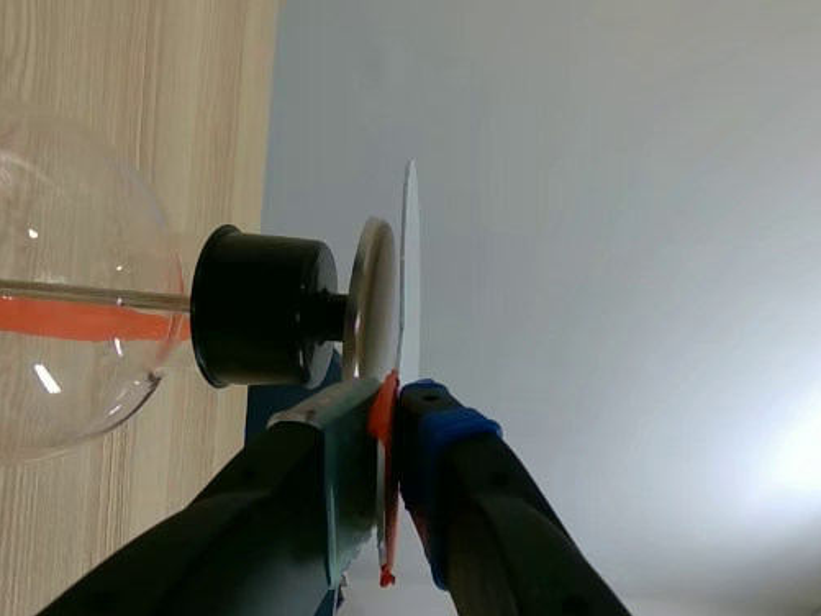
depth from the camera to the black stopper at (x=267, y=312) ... 0.14 m
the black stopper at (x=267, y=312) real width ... 0.03 m
